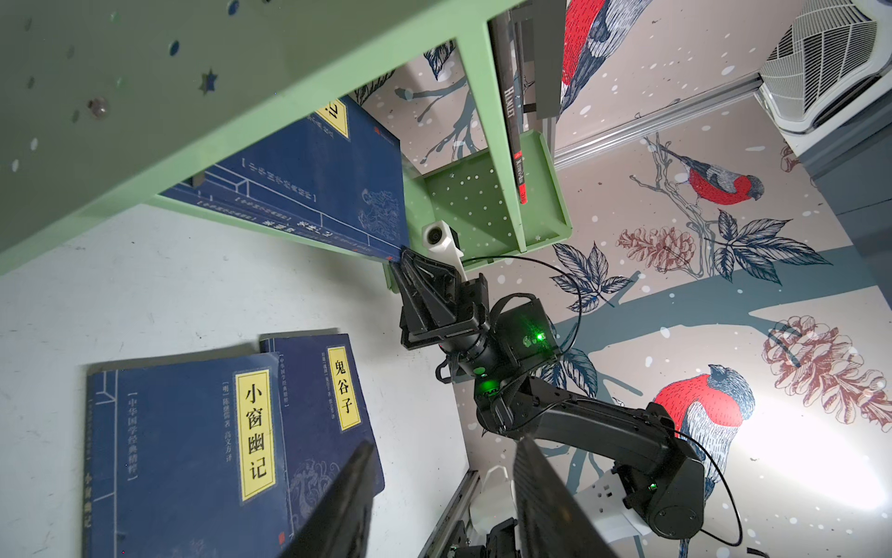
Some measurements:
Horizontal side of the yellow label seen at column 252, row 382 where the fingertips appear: right
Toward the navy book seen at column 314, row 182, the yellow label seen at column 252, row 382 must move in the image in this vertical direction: up.
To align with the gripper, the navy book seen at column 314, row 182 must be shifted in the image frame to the right.
